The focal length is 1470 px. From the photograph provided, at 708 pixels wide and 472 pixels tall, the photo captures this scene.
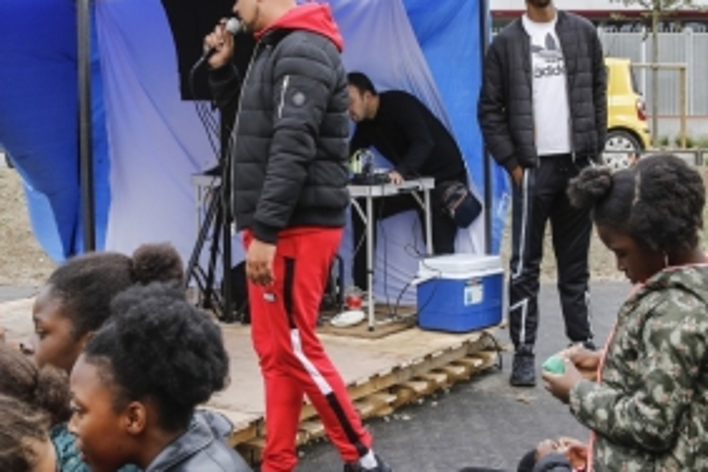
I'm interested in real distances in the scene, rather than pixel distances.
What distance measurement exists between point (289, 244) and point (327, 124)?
19.0 inches

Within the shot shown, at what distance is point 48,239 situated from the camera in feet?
33.7

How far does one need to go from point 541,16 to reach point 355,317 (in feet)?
6.97

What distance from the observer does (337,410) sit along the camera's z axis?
5.45 metres

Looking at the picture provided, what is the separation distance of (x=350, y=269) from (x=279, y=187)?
4101mm

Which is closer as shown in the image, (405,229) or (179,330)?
(179,330)

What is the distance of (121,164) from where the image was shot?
1002 cm

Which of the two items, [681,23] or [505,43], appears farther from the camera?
[681,23]

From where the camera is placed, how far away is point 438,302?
28.0 feet

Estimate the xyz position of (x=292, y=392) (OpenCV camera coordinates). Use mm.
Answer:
(-230, 587, 5490)

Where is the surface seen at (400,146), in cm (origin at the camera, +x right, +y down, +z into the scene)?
(29, -56, 937)

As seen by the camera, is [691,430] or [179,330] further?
[691,430]

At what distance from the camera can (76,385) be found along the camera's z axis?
2.73 m

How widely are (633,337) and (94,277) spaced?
134 cm

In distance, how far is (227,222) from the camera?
361 inches

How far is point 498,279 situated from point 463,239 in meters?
0.60

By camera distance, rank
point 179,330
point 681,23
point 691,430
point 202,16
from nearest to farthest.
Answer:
1. point 179,330
2. point 691,430
3. point 202,16
4. point 681,23

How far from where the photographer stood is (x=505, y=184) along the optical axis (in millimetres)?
9173

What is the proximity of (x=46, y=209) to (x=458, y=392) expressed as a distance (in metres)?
3.63

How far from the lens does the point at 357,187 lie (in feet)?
29.0

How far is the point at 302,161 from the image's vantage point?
5433 mm

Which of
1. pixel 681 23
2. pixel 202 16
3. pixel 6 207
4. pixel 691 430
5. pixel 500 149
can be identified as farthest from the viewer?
pixel 681 23

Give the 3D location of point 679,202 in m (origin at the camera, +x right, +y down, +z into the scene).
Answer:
(0.77, -0.08, 3.50)
